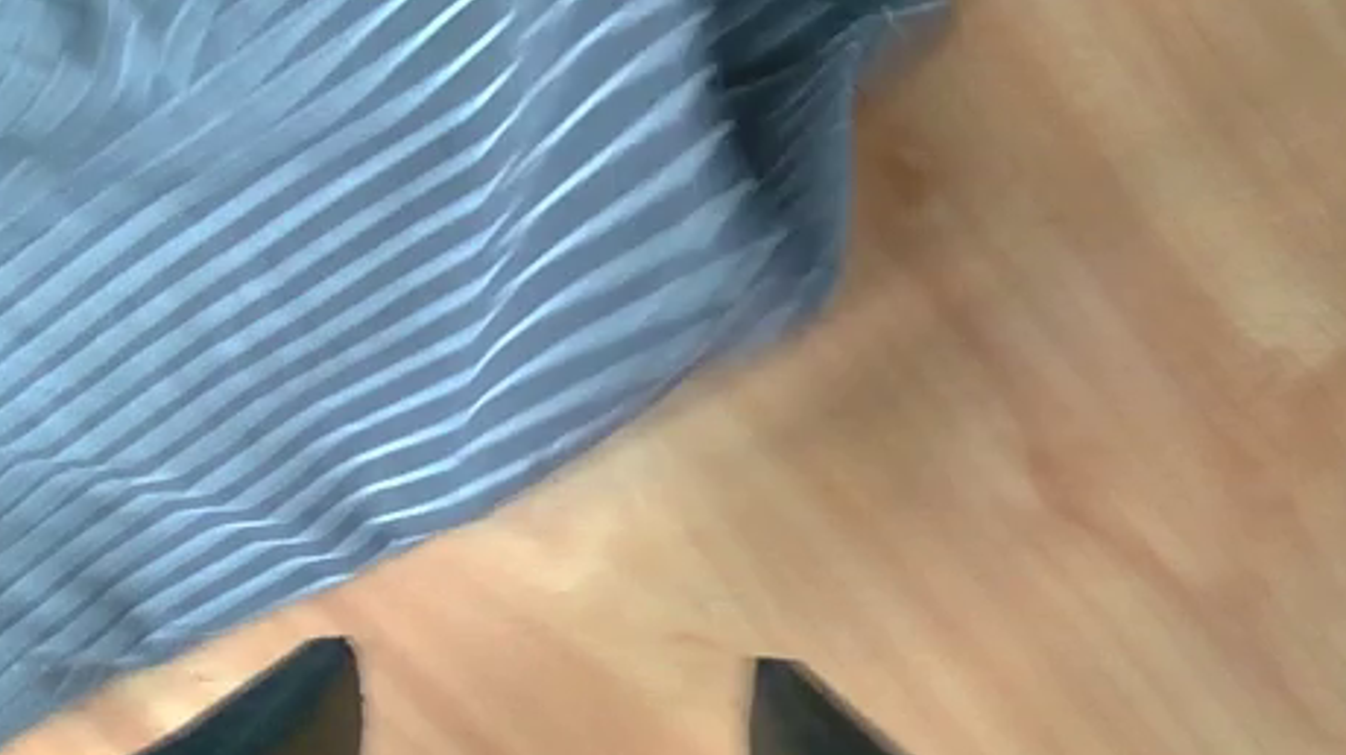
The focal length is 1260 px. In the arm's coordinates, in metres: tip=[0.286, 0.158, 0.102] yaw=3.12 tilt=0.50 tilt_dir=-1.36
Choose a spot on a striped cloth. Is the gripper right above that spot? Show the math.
Striped cloth: pixel (159, 185)
Spot straight below the gripper: (634, 439)
Gap right in the image: about -0.086 m
Gap up in the image: about 0.045 m
Image right, in the arm's axes = (cos(yaw), sin(yaw)) = (cos(3.12), sin(3.12)) = (-1.000, 0.022)
Image up, in the arm's axes = (-sin(yaw), cos(yaw)) = (-0.022, -1.000)
Move = gap right * image right + gap up * image up = -0.086 * (-1.000, 0.022) + 0.045 * (-0.022, -1.000) = (0.085, -0.047) m
Target = tip + move = (0.286, 0.158) + (0.085, -0.047) = (0.371, 0.111) m
Distance to move = sqrt(0.085^2 + (-0.047)^2) = 0.097 m
Lined up (within 0.02 m)? 0.097 >= 0.02, so no
